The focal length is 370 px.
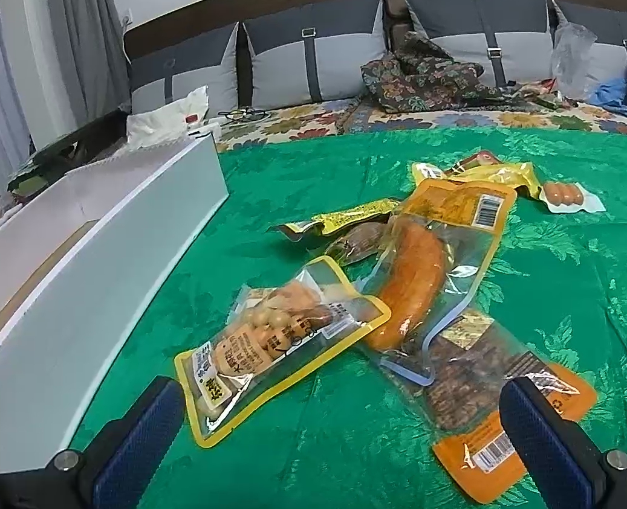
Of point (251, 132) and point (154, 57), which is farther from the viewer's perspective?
point (154, 57)

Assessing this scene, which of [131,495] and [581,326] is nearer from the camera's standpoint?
[131,495]

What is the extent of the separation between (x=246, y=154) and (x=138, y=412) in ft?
2.169

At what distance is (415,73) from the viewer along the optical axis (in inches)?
45.32

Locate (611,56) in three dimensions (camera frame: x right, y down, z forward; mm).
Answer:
(1091, -768, 907)

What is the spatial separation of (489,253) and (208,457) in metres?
0.239

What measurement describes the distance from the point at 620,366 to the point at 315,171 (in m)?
0.468

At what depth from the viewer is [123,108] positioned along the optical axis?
1.593 meters

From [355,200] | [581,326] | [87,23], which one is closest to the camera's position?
[581,326]

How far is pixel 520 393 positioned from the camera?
0.089 meters

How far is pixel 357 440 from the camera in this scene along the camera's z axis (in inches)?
7.94

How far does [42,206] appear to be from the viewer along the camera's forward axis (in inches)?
19.24

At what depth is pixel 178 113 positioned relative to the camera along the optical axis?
134.9 centimetres

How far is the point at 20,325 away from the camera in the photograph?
205 mm

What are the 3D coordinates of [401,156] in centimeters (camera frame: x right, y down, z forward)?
(13.4, -15.2, 54.7)

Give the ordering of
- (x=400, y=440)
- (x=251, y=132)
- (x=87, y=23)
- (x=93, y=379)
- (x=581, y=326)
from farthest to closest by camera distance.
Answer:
(x=87, y=23) > (x=251, y=132) > (x=93, y=379) > (x=581, y=326) > (x=400, y=440)

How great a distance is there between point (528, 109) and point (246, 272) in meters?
1.002

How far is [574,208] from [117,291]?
19.21 inches

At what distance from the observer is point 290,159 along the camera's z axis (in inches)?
24.31

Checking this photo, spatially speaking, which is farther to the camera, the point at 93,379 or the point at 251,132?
the point at 251,132

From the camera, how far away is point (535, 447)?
7.5 centimetres

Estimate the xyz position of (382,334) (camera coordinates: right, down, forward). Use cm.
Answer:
(4.4, 5.1, 23.0)

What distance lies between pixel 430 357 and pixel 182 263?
0.986ft
